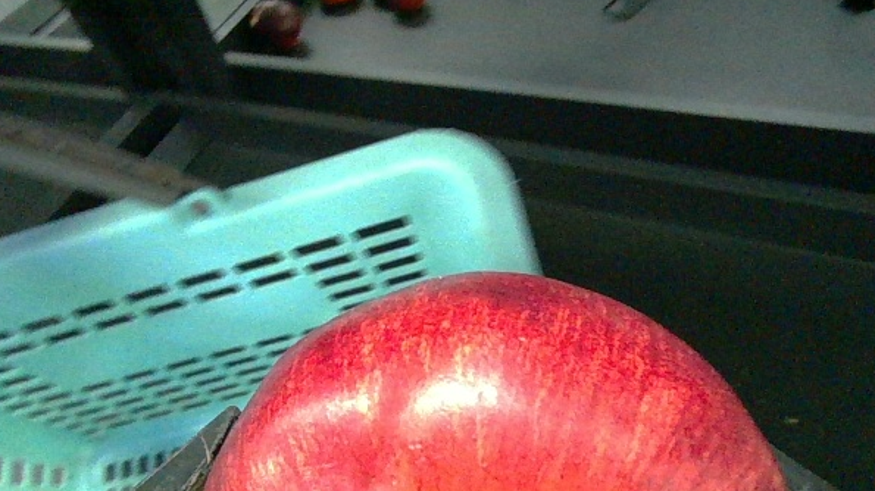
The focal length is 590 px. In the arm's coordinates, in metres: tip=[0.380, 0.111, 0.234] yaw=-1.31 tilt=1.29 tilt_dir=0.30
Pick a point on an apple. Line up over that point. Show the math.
Apple: at (490, 457)
Going straight down, the gripper lands at: (472, 430)
Offset right in the image ≈ 0.003 m
Offset up in the image ≈ -0.024 m
Image right, in the arm's axes = (cos(yaw), sin(yaw)) = (cos(-1.31), sin(-1.31)) = (0.258, -0.966)
Image up, in the arm's axes = (-sin(yaw), cos(yaw)) = (0.966, 0.258)
Move = offset right · image right + offset up · image up = 0.003 · (0.258, -0.966) + (-0.024) · (0.966, 0.258) = (-0.022, -0.009) m
New position = tip + move = (0.380, 0.111) + (-0.022, -0.009) = (0.358, 0.102) m
Distance to move = √((-0.022)² + (-0.009)²) = 0.024 m
Lined up before the move (within 0.02 m)? 0.024 ≥ 0.02, so no
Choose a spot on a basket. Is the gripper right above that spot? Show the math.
Basket: at (113, 322)
Going straight down, the gripper lands at: (472, 430)
Offset right in the image ≈ -0.194 m
Offset up in the image ≈ 0.153 m
Image right, in the arm's axes = (cos(yaw), sin(yaw)) = (cos(-1.31), sin(-1.31)) = (0.258, -0.966)
Image up, in the arm's axes = (-sin(yaw), cos(yaw)) = (0.966, 0.258)
Move = offset right · image right + offset up · image up = -0.194 · (0.258, -0.966) + 0.153 · (0.966, 0.258) = (0.098, 0.227) m
New position = tip + move = (0.380, 0.111) + (0.098, 0.227) = (0.478, 0.338) m
Distance to move = √(0.098² + 0.227²) = 0.247 m
Lined up (within 0.02 m)? 0.247 ≥ 0.02, so no
